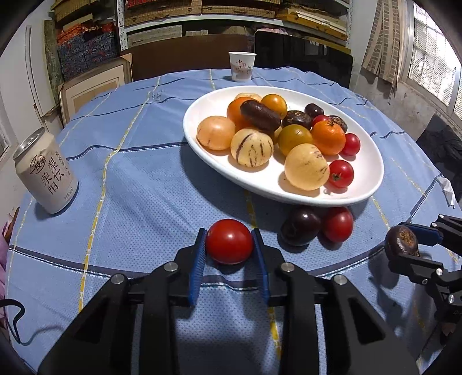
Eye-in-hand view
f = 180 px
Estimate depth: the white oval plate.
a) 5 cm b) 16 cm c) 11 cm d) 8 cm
b
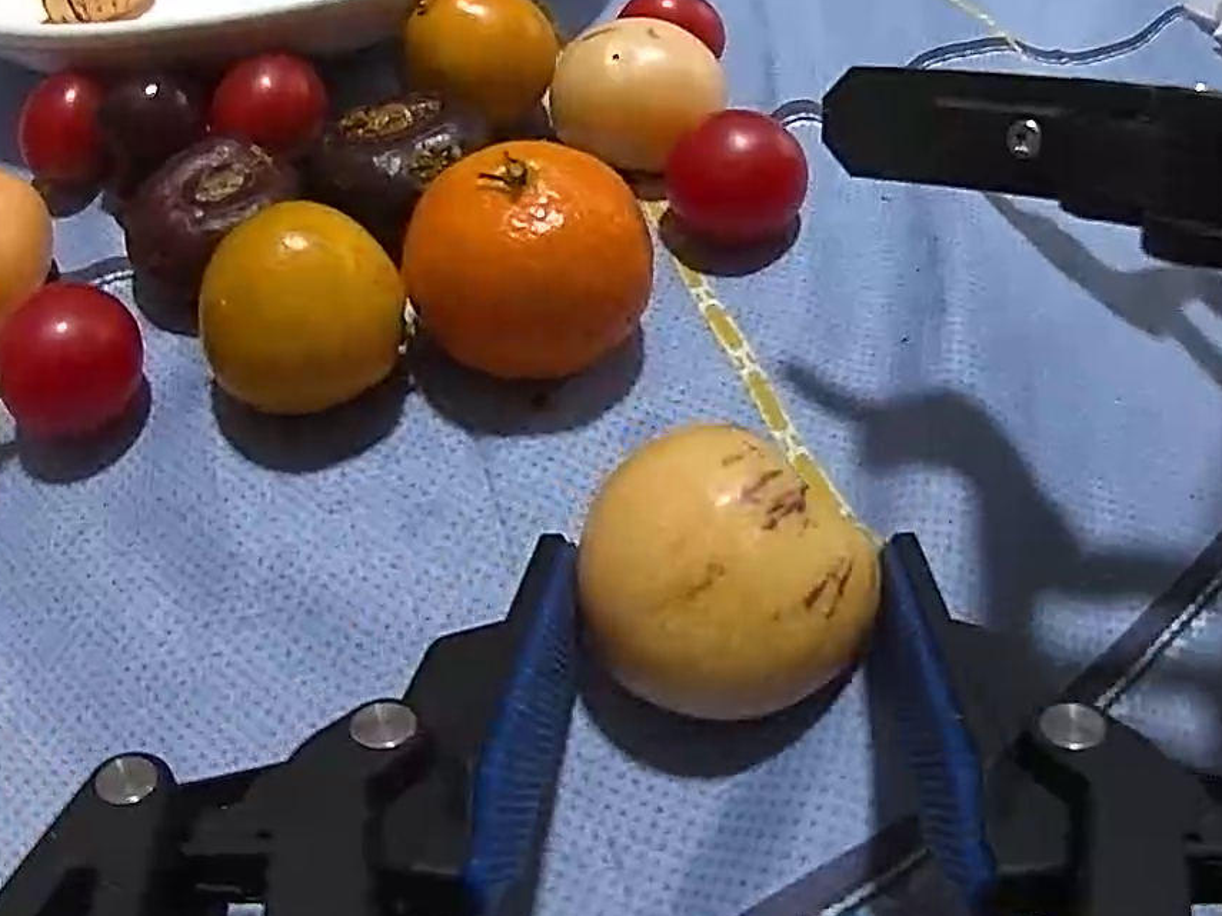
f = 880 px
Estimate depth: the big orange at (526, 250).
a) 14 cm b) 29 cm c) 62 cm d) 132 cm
a
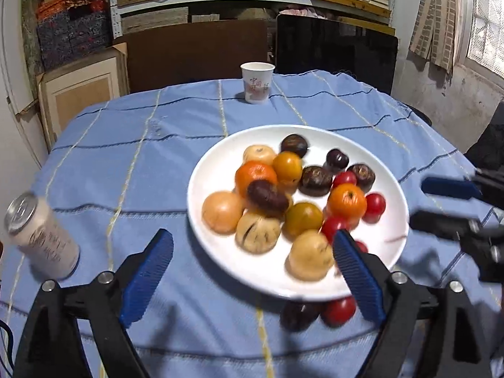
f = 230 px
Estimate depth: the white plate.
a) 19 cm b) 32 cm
a
